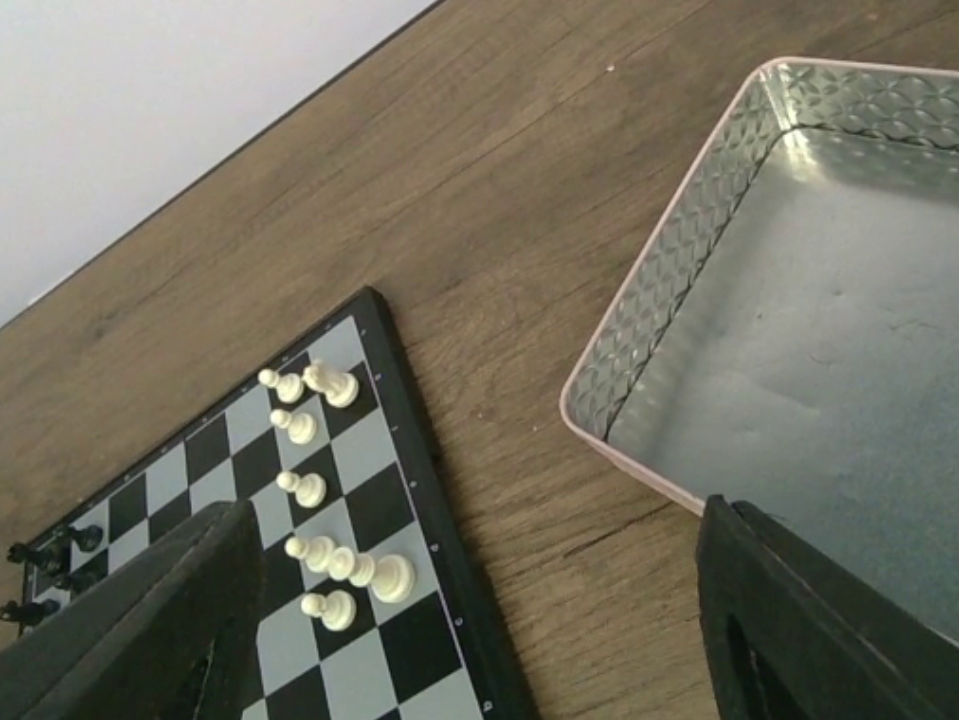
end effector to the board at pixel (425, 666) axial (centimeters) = 12.4
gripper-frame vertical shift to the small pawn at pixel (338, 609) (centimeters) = 18.6 down
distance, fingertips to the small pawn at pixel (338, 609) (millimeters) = 247
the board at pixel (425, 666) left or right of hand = left
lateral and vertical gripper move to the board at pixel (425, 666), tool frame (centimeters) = 1.9 left, then 18.5 down
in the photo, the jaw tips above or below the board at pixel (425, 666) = above
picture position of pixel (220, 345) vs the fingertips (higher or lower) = higher
